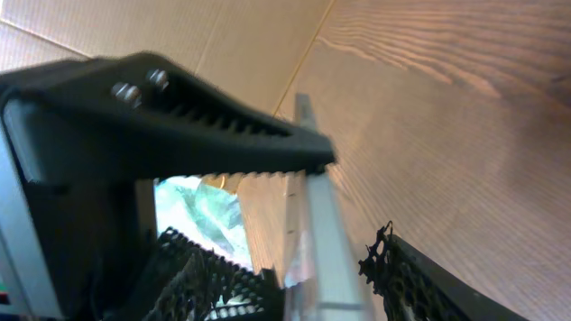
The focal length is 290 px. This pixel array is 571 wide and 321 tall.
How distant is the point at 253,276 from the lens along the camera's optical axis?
142 millimetres

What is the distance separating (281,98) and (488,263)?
608 millimetres

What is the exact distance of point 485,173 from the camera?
0.252 m

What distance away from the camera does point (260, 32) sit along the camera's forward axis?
2.209 ft

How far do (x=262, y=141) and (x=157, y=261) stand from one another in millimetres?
96

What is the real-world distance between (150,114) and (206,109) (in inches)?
1.28

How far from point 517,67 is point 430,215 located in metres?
0.153

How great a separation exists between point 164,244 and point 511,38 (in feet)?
1.112

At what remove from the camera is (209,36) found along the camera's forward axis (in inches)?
25.69

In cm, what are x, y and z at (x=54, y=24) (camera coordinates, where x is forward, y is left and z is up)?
(57.9, 46.5, 27.4)

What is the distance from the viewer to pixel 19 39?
0.580 metres

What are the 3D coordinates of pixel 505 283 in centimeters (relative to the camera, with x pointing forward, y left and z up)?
(21.4, -16.1, -9.0)

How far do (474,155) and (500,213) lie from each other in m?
0.058

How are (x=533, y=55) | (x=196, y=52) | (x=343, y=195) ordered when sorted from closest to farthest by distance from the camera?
(x=533, y=55) → (x=343, y=195) → (x=196, y=52)

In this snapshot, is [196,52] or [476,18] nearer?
[476,18]

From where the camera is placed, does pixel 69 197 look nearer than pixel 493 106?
Yes

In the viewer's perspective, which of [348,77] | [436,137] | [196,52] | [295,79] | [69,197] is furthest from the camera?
[295,79]

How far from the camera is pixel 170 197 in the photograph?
2.773ft

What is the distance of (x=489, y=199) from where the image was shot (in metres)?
0.243

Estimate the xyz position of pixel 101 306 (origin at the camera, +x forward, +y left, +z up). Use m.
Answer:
(0.109, 0.069, -0.055)

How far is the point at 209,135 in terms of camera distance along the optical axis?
73mm

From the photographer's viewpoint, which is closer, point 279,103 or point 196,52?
point 196,52

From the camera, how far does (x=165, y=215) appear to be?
34.15 inches
